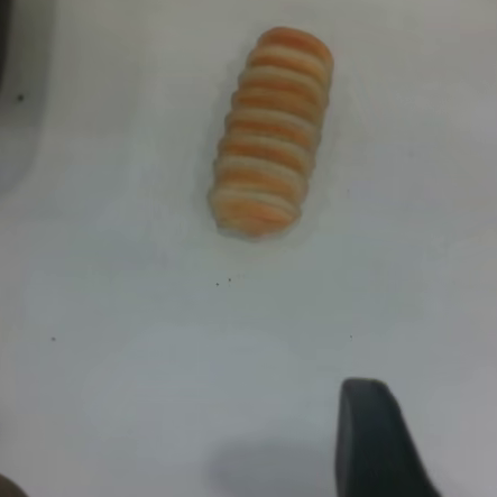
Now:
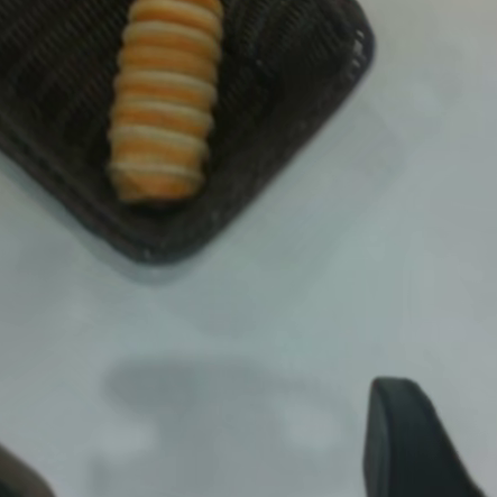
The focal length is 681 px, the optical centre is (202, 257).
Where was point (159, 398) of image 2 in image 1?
[83, 350]
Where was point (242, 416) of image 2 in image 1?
[168, 334]
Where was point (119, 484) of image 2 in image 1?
[74, 443]
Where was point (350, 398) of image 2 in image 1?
[264, 277]
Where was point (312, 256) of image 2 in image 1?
[176, 164]
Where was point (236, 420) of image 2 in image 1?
[163, 340]
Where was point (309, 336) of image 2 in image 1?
[202, 236]
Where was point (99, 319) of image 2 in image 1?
out of view
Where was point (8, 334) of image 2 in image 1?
out of view
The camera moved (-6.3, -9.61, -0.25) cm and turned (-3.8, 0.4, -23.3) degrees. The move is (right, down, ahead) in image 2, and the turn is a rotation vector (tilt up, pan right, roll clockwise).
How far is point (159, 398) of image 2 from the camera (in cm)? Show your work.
Same point in image 1: (83, 350)
Lens distortion: small
Corrected for the turn = (83, 350) rotated by (3.8, -0.4, 23.3) degrees = (61, 250)
Disparity in y = 250 - 398 = -148 px
Pixels from centre = 250 - 257 = -7 px
Depth = (focal length · move down - pixels from centre · move ahead) / disparity = (681 · (-9.61) - (-7) · (-0.25)) / (-148) = (-6544.41 - 1.75) / (-148) = -6546.16 / (-148) = 44.2 cm
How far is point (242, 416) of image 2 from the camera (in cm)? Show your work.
Same point in image 1: (168, 334)
Lens distortion: small
Corrected for the turn = (168, 334) rotated by (3.8, -0.4, 23.3) degrees = (145, 269)
Disparity in y = 269 - 416 = -147 px
Pixels from centre = 269 - 257 = 12 px
Depth = (focal length · move down - pixels from centre · move ahead) / disparity = (681 · (-9.61) - 12 · (-0.25)) / (-147) = (-6544.41 - (-3)) / (-147) = -6541.41 / (-147) = 44.5 cm
